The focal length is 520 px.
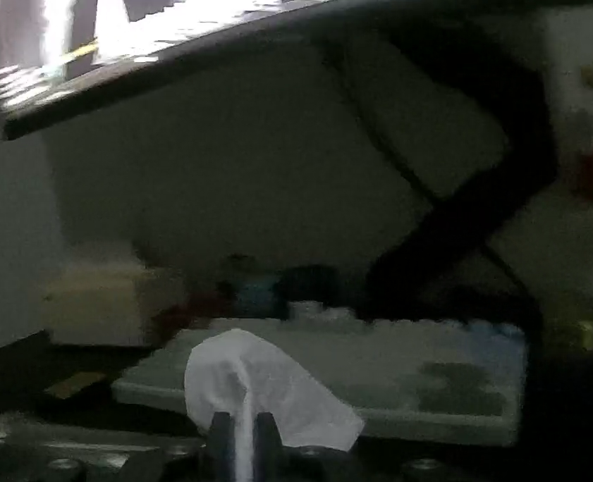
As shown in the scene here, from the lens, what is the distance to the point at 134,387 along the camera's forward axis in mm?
388

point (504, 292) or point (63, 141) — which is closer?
point (504, 292)

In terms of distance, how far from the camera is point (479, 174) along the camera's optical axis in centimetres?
52.4

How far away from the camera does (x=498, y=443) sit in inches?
10.63

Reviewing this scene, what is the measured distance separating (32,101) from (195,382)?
1.286ft

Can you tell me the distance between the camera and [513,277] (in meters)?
0.52

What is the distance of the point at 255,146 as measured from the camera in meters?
0.63

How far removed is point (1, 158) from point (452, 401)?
0.83 metres

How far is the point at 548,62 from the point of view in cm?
48.1

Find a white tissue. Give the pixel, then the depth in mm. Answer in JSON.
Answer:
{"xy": [264, 386], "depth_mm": 144}

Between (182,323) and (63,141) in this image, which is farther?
(63,141)

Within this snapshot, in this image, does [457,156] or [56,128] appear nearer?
[457,156]

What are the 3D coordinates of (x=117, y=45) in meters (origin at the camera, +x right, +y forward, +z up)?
(-0.137, 0.381, 0.160)

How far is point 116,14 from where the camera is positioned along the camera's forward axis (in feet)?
1.23

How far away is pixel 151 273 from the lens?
1.826ft

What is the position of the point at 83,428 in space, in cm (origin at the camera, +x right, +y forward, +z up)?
(-15.7, 34.9, -13.7)

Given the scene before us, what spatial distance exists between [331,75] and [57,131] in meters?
0.44

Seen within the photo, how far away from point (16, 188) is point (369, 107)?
60.0 centimetres
